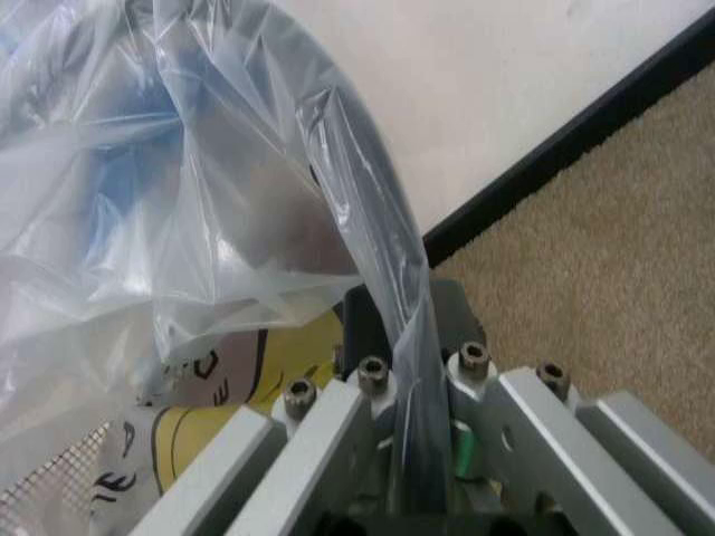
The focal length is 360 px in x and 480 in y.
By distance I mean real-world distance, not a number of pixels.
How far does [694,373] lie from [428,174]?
298 mm

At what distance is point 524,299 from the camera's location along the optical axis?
445 mm

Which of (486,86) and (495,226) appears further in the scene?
(495,226)

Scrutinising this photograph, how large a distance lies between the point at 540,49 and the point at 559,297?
0.209 meters

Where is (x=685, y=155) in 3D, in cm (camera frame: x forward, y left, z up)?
(39.9, -36.9, 9.5)

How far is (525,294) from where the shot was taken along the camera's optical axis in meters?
0.447

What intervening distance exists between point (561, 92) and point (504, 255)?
159 mm

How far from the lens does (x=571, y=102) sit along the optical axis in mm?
432

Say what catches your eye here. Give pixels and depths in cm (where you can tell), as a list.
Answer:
- garbage bag [190, 190]
- wall [503, 66]: 39.4 cm

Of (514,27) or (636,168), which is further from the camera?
(636,168)

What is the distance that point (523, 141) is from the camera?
451 mm

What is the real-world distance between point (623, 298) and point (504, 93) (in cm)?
21.1

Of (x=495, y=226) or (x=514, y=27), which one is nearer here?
(x=514, y=27)

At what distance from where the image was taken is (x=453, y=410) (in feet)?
0.304

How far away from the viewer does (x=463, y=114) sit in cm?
41.8

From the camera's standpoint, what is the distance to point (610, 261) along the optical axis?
0.403 m

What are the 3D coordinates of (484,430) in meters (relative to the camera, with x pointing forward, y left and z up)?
(0.087, -0.032, -0.029)

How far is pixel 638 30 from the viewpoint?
396 millimetres
